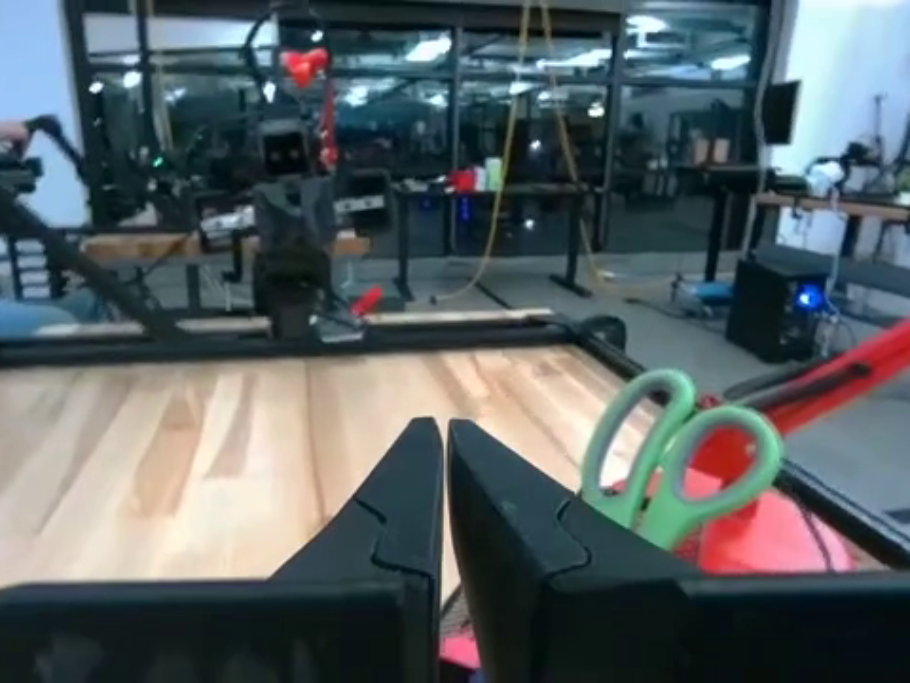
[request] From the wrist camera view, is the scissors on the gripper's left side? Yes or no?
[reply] no
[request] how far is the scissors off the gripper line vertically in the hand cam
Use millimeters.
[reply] 96 down
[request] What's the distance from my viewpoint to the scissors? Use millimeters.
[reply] 245
